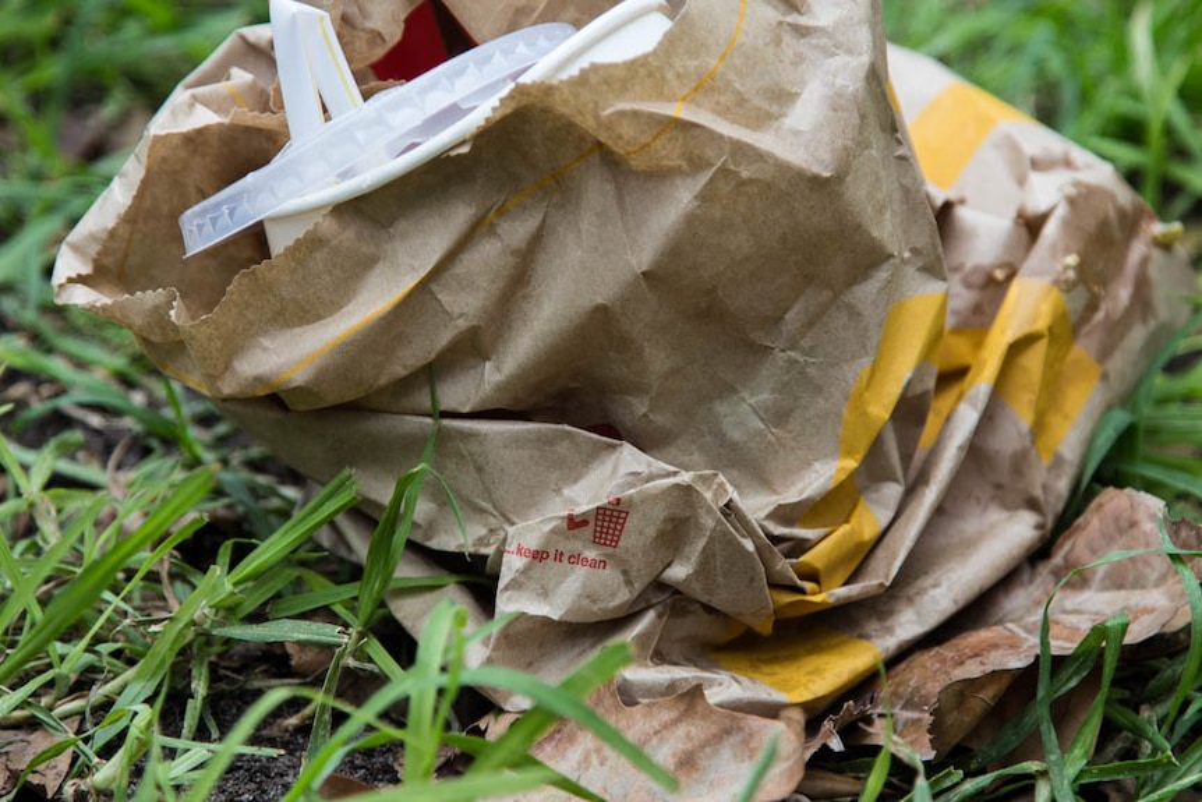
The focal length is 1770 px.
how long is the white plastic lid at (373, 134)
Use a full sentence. In real life, the white plastic lid at (373, 134) is about 9.2 centimeters long.
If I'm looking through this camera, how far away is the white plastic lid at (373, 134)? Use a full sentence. The distance from the camera to the white plastic lid at (373, 134) is 36.9 centimeters.
